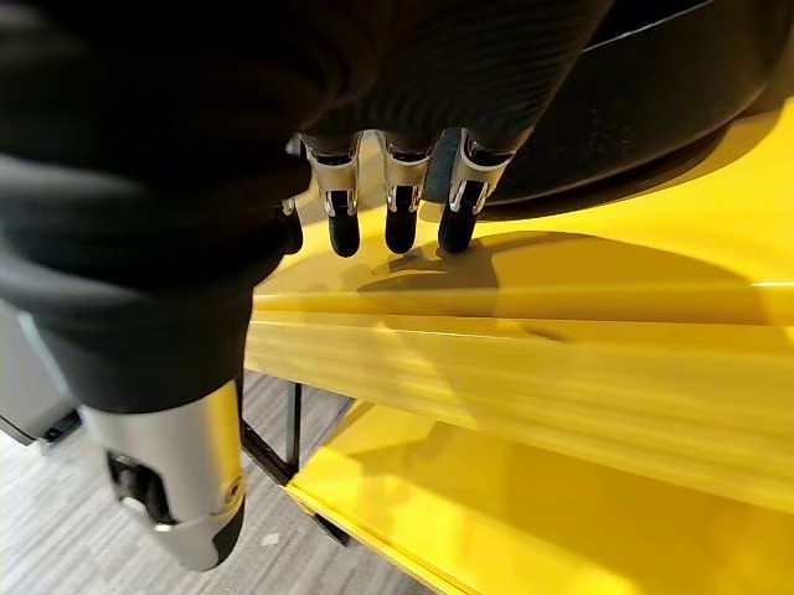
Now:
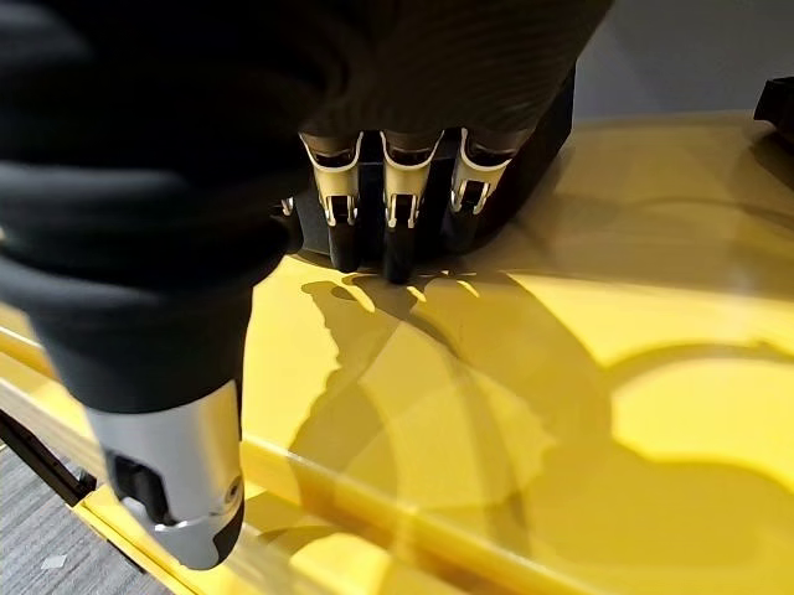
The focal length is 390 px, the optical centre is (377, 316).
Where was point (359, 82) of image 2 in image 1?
on the gripper
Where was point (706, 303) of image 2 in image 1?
out of view
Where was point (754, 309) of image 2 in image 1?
out of view
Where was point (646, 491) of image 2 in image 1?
out of view
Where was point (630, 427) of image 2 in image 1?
out of view
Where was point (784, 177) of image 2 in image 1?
out of view
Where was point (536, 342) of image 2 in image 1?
out of view
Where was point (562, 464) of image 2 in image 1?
out of view
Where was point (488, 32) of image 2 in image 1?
on the gripper
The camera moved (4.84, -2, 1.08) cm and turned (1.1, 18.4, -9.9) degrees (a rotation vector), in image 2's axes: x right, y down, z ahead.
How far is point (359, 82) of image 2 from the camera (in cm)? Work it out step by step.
In image 1: it moves with the camera, so can't triangulate
Depth ≈ 6.5 cm
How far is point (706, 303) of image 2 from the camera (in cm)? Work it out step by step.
In image 1: out of view, so can't triangulate
Depth ≈ 13.8 cm
